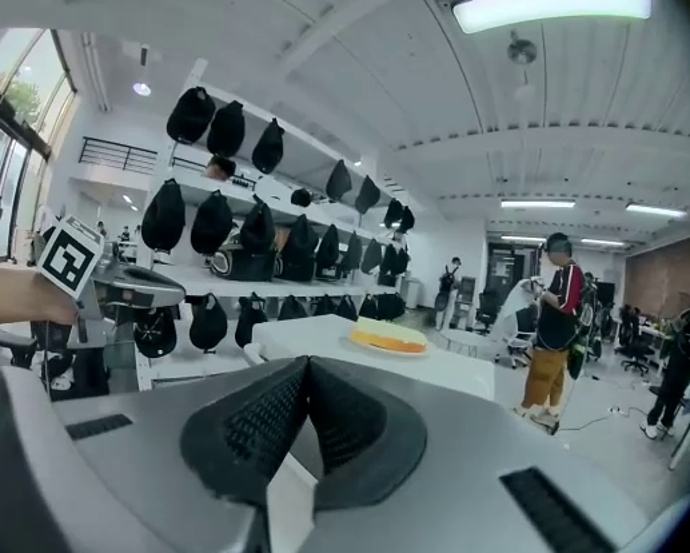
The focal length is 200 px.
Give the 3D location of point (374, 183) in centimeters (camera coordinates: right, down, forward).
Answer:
(22.8, -67.0, 139.0)

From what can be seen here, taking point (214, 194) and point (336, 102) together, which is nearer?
point (214, 194)

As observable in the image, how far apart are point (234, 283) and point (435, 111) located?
2616 mm

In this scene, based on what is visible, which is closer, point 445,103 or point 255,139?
point 255,139

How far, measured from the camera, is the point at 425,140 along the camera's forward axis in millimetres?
2412

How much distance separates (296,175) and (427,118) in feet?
5.833

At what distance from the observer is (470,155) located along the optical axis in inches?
87.77

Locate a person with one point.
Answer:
[549, 317]

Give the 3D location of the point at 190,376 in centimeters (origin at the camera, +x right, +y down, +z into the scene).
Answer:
(-65.4, 45.5, 68.4)

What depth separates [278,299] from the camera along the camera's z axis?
1.028 m

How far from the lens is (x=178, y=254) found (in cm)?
117.9

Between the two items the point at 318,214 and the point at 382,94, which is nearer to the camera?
the point at 318,214

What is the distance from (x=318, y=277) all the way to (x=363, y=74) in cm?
197.7

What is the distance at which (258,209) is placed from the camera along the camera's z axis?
816mm

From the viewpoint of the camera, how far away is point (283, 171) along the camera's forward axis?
1443mm

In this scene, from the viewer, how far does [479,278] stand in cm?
476.5

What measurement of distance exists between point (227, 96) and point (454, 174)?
3.659 m

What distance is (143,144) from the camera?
336.9 cm
